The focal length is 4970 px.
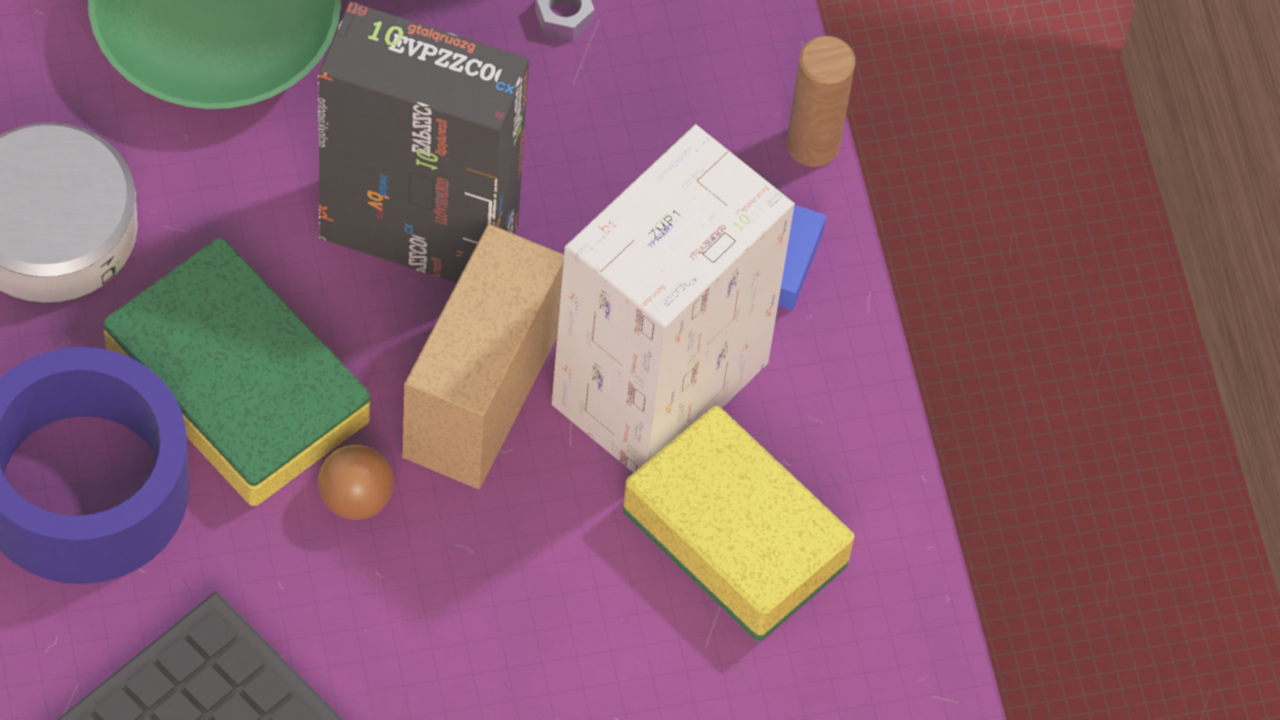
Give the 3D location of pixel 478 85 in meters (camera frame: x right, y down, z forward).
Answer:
(-0.074, -0.126, 2.284)

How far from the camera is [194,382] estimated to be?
235.1cm

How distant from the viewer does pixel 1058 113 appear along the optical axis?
3218 millimetres

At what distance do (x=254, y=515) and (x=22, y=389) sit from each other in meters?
0.12

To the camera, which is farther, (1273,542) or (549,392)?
(1273,542)

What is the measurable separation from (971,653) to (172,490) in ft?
1.25

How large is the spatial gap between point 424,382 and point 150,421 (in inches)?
5.37

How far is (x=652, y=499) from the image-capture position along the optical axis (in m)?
2.33

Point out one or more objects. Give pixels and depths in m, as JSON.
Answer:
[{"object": "sponge", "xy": [240, 370], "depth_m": 2.356}, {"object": "ball", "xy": [355, 482], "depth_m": 2.325}]

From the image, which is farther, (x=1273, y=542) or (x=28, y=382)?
(x=1273, y=542)

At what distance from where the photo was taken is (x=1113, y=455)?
10.185 feet

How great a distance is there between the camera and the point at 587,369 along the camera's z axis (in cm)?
232.6

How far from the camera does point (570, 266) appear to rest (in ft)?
7.41

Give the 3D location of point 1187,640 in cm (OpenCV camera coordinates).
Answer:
(33.6, 17.2, 304.8)

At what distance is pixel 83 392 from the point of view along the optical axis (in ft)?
7.71

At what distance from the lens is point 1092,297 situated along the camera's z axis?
3.16m

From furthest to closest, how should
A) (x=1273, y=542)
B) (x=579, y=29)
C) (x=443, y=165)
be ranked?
(x=1273, y=542), (x=579, y=29), (x=443, y=165)

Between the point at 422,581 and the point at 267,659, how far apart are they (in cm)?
8.7
